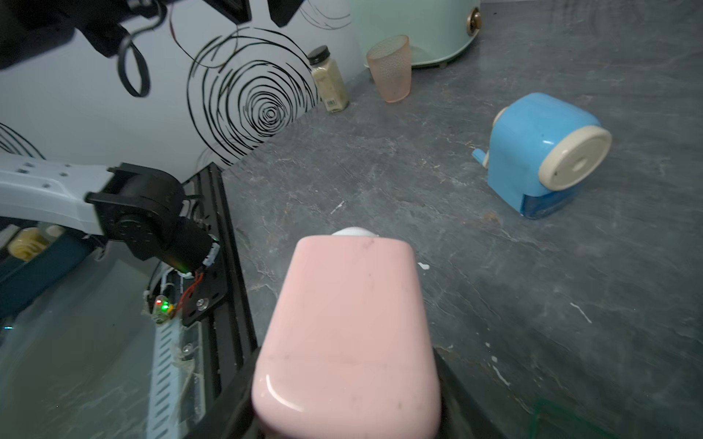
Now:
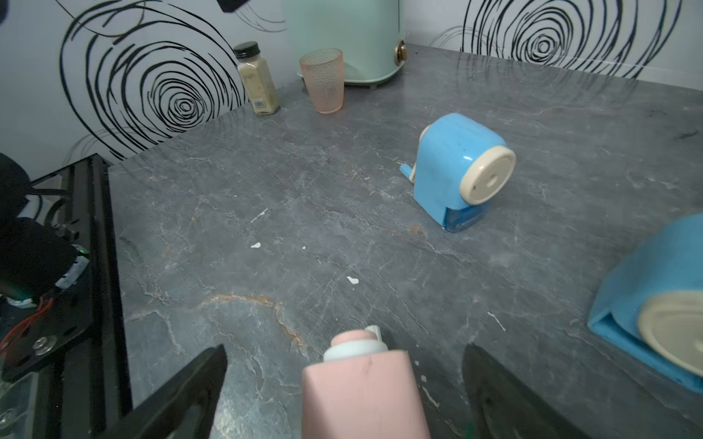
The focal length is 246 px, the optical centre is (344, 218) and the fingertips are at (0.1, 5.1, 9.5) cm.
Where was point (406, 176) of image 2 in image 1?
[479, 161]
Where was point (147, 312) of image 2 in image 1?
[261, 285]
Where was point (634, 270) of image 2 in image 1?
out of view
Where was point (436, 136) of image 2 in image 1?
[511, 121]
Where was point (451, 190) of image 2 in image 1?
[528, 177]
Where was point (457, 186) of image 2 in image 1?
[535, 173]
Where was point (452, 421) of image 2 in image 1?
[523, 400]
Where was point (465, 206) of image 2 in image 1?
[546, 192]
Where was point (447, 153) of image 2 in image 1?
[524, 138]
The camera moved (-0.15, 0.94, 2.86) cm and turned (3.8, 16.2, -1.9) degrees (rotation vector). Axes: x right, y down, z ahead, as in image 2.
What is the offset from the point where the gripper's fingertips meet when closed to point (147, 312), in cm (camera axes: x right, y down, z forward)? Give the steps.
Same point in image 1: (261, 285)
Lens distortion: small
Corrected for the turn = (261, 285) rotated by (-3.8, -16.2, 1.9) degrees = (166, 311)
Shift in x = 166 - 147 = 19 px
Pixels from centre = 166 - 344 = -178 px
Depth = (focal length * move right - pixels from centre * move ahead) / shift = (246 * (-0.15) - (-178) * 2.86) / 19 = (-36.9 - (-509.08)) / 19 = 472.18 / 19 = 24.9 cm
Right of the camera ~ -20.0 cm
Down from the camera ~ 8.8 cm
Offset = (right, down, depth) - fingertips = (-20.0, 8.8, 24.9) - (0.1, 5.1, 9.5) = (-20.1, 3.7, 15.4) cm
Between the fingers? no
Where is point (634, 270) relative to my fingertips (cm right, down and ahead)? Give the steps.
Same point in image 1: out of view, so can't triangulate
Estimated depth ~ 14.9 cm
Right of the camera ~ 17.6 cm
Down from the camera ~ 3.0 cm
Offset = (right, down, depth) - fingertips = (17.6, 3.0, 14.9) - (0.1, 5.1, 9.5) = (17.5, -2.1, 5.4) cm
Between the fingers? no
